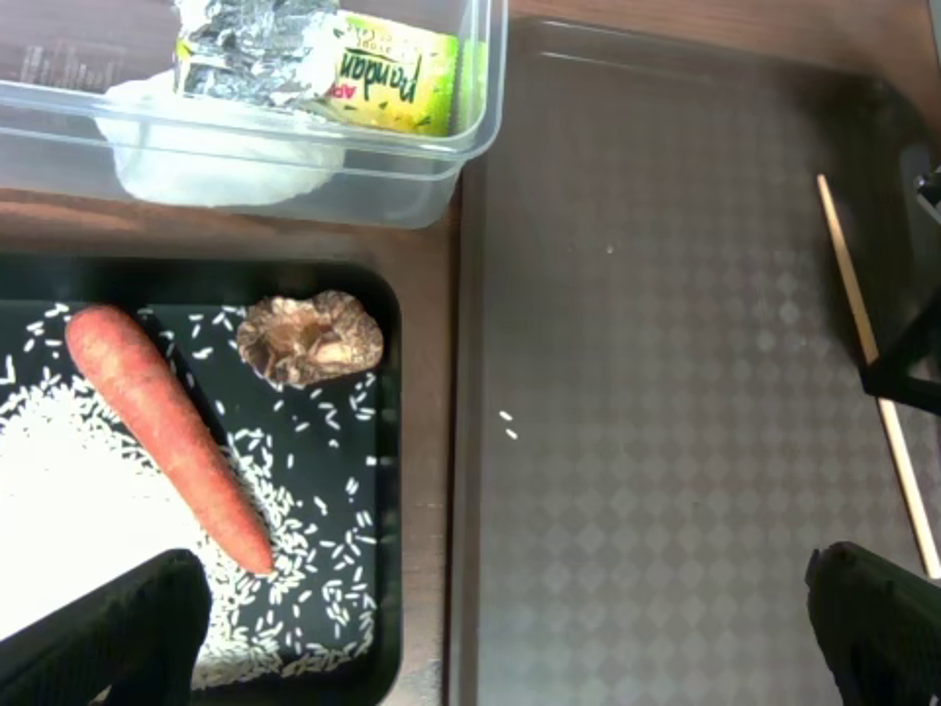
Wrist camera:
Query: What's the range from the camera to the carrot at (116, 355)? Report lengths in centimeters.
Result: Around 26.2 centimeters.
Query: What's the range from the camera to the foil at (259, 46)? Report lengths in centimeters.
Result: Around 27.2 centimeters.
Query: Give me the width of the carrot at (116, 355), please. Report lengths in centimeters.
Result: roughly 2.3 centimeters
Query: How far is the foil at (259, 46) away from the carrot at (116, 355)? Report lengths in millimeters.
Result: approx 145 millimeters
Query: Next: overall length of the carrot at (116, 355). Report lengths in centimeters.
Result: Looks like 12.9 centimeters.
